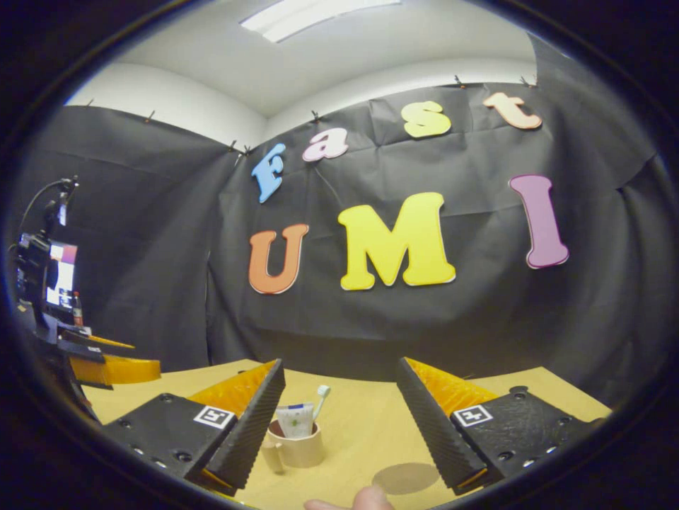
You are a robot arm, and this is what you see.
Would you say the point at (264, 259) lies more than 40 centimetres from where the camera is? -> Yep.
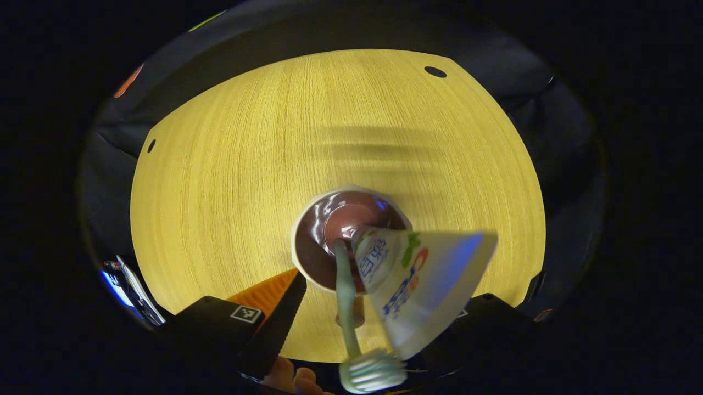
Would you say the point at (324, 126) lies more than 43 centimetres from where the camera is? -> Nope.
